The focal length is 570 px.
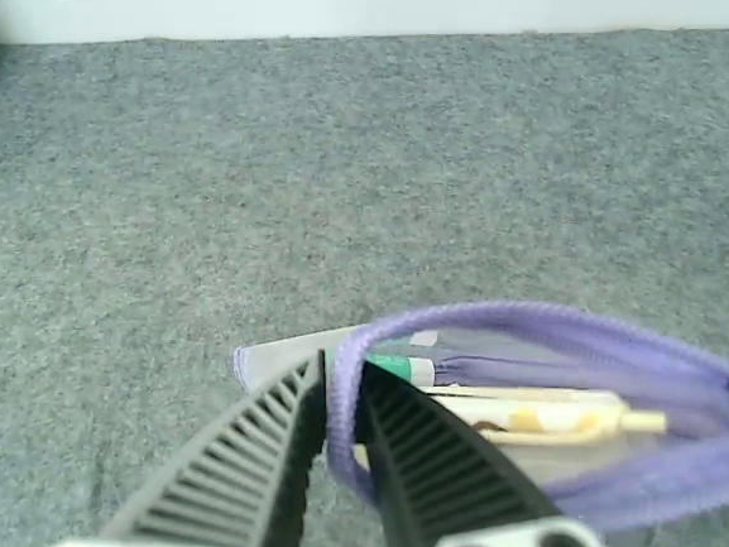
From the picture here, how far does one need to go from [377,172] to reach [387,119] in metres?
0.055

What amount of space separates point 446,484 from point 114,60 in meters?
0.466

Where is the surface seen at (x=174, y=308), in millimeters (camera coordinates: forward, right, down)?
(341, -112, 21)

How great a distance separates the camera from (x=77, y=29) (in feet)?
1.497

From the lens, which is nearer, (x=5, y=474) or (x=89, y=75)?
(x=5, y=474)

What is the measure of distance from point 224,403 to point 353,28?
1.098 ft

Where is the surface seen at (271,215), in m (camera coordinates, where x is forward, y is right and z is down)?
(0.382, -0.062, -0.039)

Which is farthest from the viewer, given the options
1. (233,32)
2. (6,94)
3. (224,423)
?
(233,32)

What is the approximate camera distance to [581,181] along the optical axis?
41.4cm

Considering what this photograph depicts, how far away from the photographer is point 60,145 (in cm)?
40.4

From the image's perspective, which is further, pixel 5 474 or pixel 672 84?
pixel 672 84

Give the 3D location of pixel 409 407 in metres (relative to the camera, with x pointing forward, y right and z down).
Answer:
(0.113, 0.009, 0.027)

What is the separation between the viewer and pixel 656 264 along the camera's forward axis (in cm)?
37.9

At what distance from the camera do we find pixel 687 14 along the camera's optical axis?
51.4cm

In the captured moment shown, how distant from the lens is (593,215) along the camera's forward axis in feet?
1.306

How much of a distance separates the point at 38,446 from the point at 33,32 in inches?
13.11

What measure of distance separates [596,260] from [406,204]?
0.435ft

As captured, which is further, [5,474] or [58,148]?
[58,148]

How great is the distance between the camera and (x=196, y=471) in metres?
0.092

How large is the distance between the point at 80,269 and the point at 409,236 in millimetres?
206

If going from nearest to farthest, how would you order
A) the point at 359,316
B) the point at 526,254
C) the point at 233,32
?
1. the point at 359,316
2. the point at 526,254
3. the point at 233,32

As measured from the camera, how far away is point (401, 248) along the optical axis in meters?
0.374

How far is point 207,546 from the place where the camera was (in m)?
0.076
